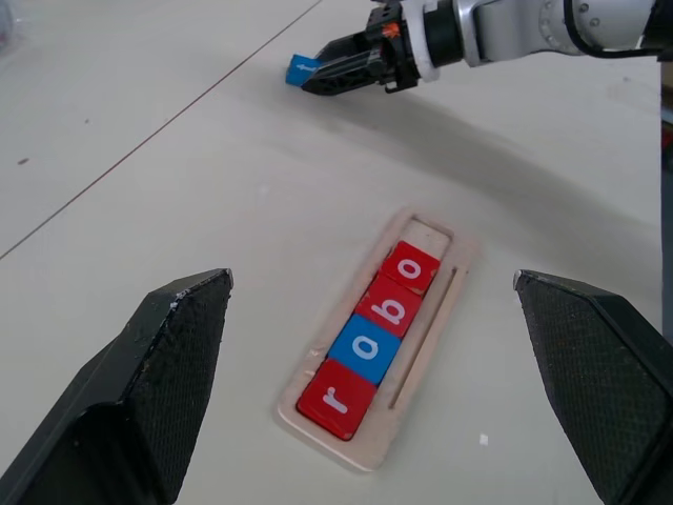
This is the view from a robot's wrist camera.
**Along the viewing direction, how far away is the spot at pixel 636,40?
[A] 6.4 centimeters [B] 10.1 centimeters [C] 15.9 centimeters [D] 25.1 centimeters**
D

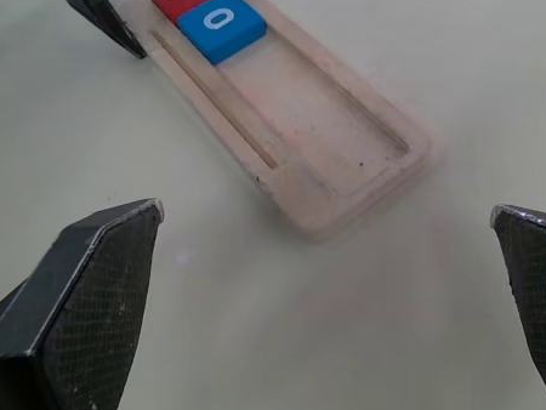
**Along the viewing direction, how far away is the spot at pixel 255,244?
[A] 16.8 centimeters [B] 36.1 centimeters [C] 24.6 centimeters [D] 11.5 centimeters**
A

